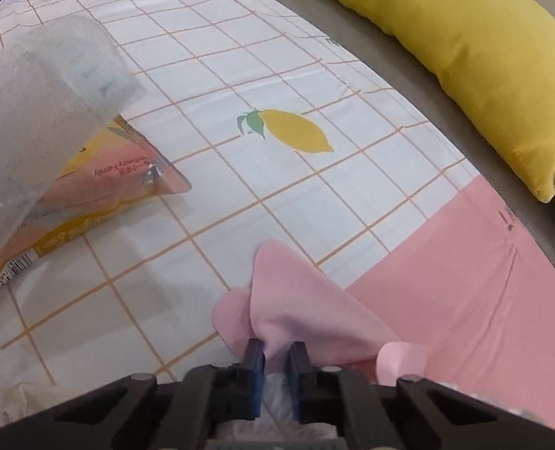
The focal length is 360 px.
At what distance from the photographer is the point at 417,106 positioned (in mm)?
359

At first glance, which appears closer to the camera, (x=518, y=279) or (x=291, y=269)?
(x=291, y=269)

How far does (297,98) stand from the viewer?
290 millimetres

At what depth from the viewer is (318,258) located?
0.210 meters

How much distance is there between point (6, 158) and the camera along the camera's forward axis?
0.230ft

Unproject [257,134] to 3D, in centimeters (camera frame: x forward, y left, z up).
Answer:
(25.4, 1.4, 6.3)

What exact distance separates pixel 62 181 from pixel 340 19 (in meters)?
0.418

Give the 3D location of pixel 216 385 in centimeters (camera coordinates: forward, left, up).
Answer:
(9.0, 1.6, -4.2)

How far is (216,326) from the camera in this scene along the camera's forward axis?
172mm

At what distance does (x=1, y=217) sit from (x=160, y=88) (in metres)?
0.207

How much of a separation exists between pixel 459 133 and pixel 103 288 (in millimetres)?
357

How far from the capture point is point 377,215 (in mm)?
242

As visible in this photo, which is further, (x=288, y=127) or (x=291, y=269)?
(x=288, y=127)

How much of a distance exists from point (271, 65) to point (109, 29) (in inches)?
6.30

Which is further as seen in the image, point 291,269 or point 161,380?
point 291,269

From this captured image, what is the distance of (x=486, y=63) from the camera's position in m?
0.316

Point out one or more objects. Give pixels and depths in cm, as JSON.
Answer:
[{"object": "lemon-print tablecloth", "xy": [234, 79], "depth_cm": 28.4}, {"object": "pink mat", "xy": [481, 287], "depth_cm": 23.4}, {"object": "snack packet", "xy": [85, 198], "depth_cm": 15.3}, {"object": "pink cloth", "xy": [298, 296], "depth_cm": 17.2}]

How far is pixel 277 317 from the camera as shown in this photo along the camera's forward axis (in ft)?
0.530
